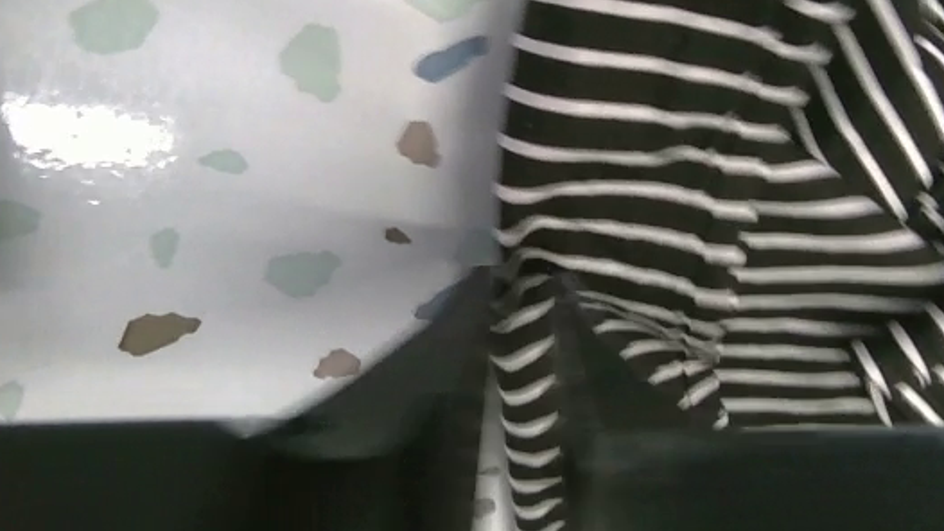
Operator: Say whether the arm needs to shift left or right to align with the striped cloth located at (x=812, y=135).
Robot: Right.
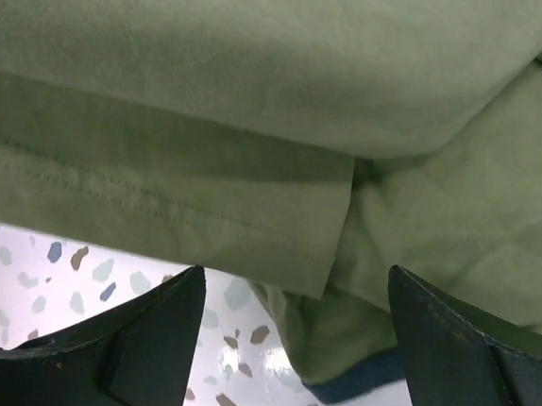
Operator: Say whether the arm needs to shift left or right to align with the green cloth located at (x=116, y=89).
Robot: Left.
